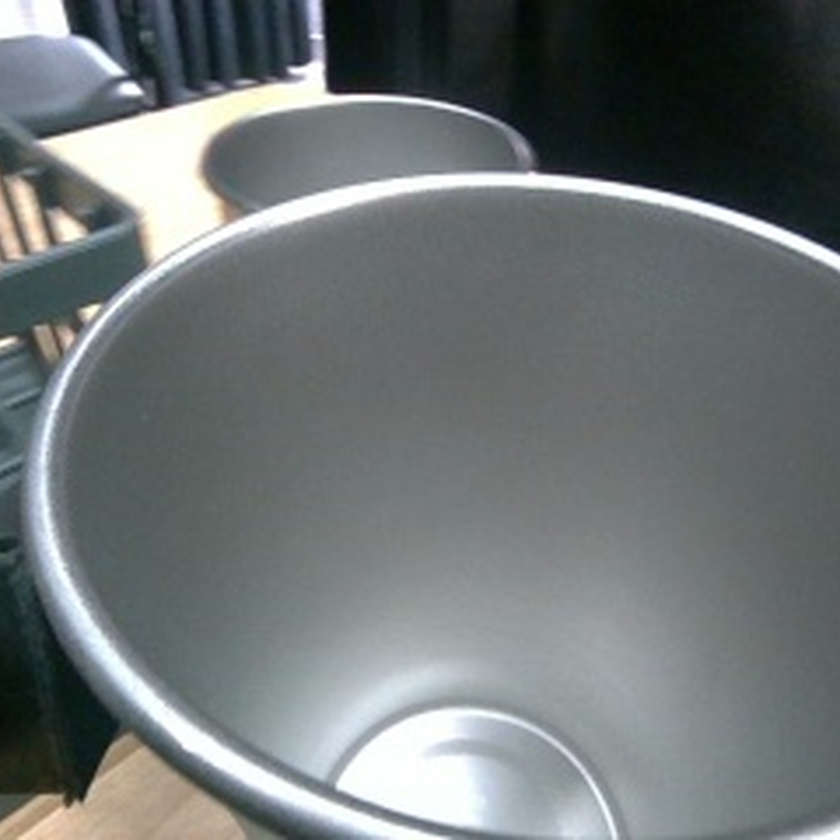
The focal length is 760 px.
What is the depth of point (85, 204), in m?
0.124
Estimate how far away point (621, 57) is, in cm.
121.4
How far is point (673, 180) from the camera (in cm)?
122.2
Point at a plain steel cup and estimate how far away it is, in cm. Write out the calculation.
Pixel: (299, 148)
Endpoints: (203, 172), (500, 123)
Span in the image = √((500 - 203)² + (172 - 123)²) = 301 px
Physical span ≈ 7.6 cm
Depth = focal length · physical span / span in the image = 760 · 7.6 / 301 = 19.2 cm
